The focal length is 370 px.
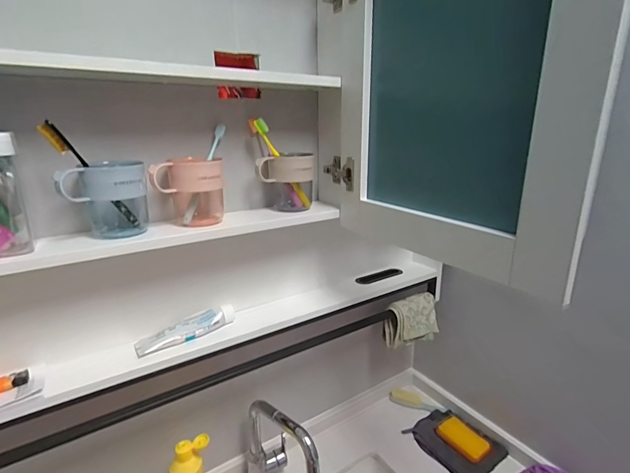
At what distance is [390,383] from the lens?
1.066 meters

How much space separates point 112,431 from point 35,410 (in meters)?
0.307

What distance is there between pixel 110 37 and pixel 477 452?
3.495ft

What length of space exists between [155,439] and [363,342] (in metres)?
0.579

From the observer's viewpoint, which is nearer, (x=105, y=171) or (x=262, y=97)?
(x=105, y=171)

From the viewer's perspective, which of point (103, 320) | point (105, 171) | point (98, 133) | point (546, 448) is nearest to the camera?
point (105, 171)

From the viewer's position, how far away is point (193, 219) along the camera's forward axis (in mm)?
609

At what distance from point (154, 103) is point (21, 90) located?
0.168 m

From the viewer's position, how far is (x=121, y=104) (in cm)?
57.5

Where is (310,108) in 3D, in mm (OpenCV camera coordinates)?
(-8, -252, 725)

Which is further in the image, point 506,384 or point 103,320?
point 506,384

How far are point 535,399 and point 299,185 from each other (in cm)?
67.5

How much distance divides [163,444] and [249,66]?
2.565 feet

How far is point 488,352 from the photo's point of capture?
33.38 inches

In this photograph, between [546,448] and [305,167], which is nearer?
[305,167]

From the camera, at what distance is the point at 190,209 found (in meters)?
0.586

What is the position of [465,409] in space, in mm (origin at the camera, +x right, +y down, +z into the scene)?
(382, 440, 935)

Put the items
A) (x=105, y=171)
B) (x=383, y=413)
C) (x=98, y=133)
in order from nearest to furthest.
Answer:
(x=105, y=171) → (x=98, y=133) → (x=383, y=413)

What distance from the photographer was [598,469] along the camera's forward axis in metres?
0.717

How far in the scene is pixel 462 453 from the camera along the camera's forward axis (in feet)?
2.771

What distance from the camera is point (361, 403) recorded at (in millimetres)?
1025

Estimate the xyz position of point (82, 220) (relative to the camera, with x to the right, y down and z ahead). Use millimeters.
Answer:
(-347, -24, 554)

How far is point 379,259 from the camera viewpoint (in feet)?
3.079
